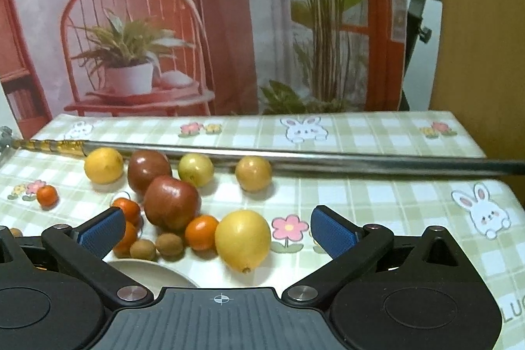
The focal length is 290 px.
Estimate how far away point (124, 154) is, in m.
0.45
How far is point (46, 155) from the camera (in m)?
0.51
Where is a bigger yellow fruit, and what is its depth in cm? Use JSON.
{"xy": [243, 234], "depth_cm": 25.6}
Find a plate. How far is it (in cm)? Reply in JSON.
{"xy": [152, 274], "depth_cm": 25.7}
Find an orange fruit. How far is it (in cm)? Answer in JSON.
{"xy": [200, 230], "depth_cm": 29.0}
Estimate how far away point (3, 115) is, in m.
1.15
